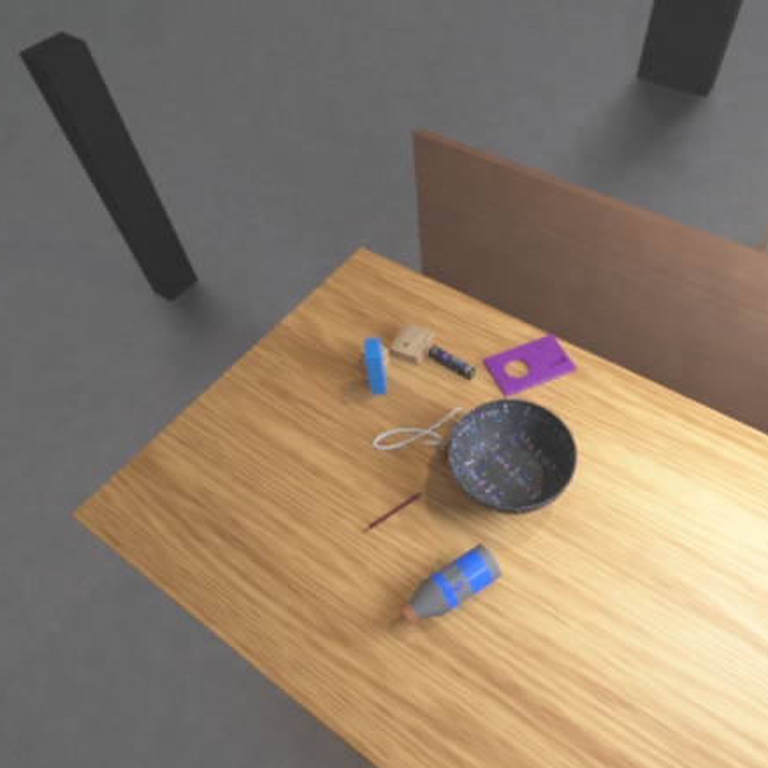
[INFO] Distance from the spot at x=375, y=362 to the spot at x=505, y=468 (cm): 26.8
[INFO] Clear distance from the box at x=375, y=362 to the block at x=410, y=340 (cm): 4.3
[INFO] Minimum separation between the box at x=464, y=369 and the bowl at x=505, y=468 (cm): 11.3
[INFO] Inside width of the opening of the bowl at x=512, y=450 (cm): 18.3
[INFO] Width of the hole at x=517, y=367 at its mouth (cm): 4.3
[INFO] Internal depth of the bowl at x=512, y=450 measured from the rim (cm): 7.3
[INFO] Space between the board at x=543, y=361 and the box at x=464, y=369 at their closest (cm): 2.6
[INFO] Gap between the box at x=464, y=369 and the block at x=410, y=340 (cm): 1.1
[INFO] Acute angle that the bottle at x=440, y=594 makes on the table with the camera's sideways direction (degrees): 31
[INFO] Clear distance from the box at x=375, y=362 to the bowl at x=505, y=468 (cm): 16.7
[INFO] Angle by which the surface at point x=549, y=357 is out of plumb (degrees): 86
